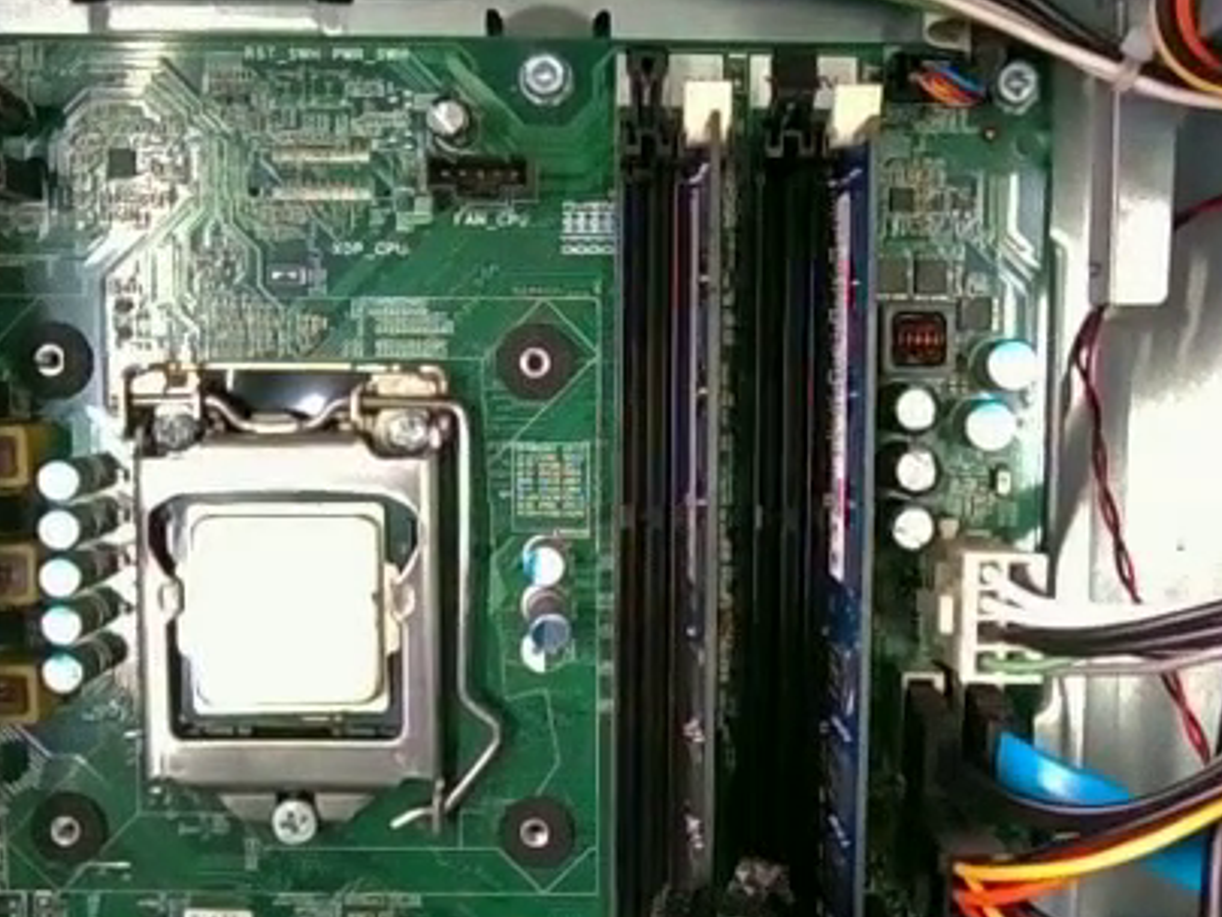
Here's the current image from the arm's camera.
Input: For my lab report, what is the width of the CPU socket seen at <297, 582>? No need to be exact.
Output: about 0.05 meters
